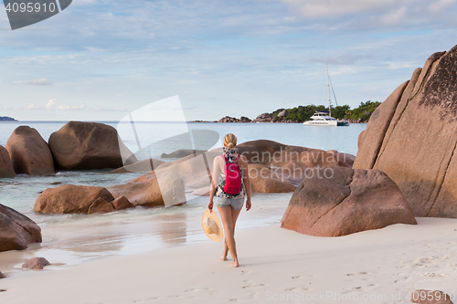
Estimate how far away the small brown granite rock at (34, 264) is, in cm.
489.1
